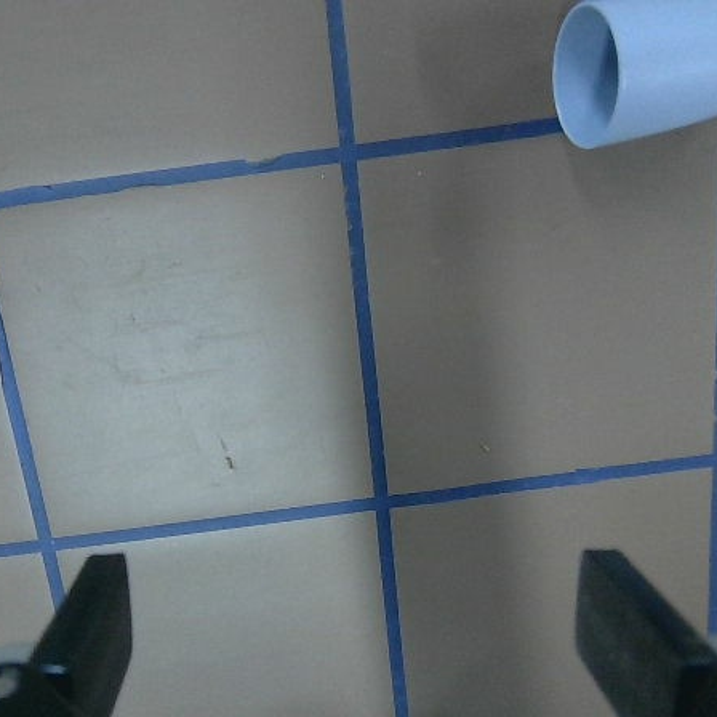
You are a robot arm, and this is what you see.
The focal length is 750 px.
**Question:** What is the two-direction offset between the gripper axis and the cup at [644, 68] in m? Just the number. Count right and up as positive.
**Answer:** 0.161, 0.150

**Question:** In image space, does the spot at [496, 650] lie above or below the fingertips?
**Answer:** below

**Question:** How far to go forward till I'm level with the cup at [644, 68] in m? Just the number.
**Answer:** 0.268

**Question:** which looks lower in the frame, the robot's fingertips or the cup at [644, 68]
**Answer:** the robot's fingertips

